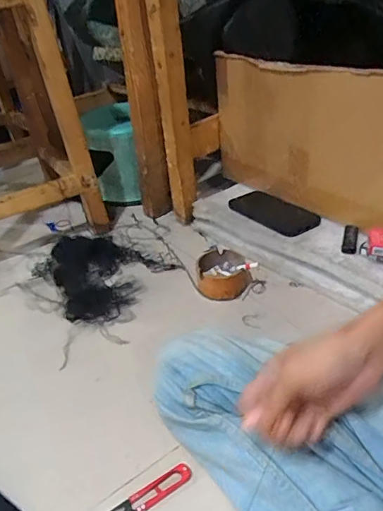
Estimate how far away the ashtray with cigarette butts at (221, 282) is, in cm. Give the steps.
Opposite edges: (196, 276), (252, 276)
True size parallel to the image plane: about 9.2 cm
Size in pixels = 252 - 196 = 56 px
Focal length: about 460 px
Depth = focal length * true size / size in pixels = 460 * 9.2 / 56 = 75.6 cm
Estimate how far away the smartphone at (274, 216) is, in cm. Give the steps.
Opposite edges: (233, 198), (310, 230)
True size parallel to the image plane: about 15.2 cm
Size in pixels = sqrt((310 - 233)^2 + (230 - 198)^2) = 83 px
Depth = focal length * true size / size in pixels = 460 * 15.2 / 83 = 84.2 cm
